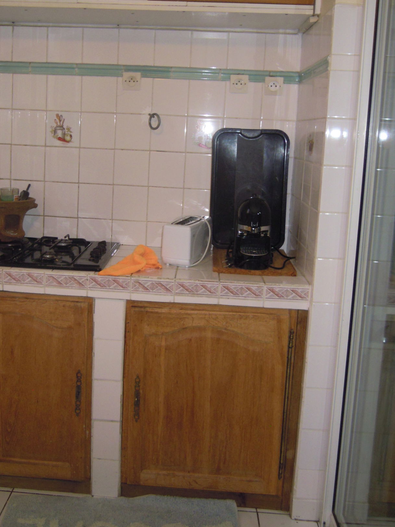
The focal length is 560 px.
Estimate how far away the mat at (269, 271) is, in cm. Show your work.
Edge pixels: (212, 261), (292, 264)
Real size ≈ 32.0 cm
Apparent size = √((292 − 212)² + (264 − 261)²) = 80 px
Distance from the camera = focal length × real size ÷ apparent size = 560 × 32.0 ÷ 80 = 224.0 cm
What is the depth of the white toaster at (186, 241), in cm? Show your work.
Edge pixels: (186, 216), (186, 267)
Real size ≈ 20.1 cm
Apparent size = 267 − 216 = 51 px
Distance from the camera = focal length × real size ÷ apparent size = 560 × 20.1 ÷ 51 = 220.7 cm
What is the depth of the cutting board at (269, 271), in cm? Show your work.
Edge pixels: (212, 260), (292, 264)
Real size ≈ 31.9 cm
Apparent size = √((292 − 212)² + (264 − 260)²) = 80 px
Distance from the camera = focal length × real size ÷ apparent size = 560 × 31.9 ÷ 80 = 223.3 cm
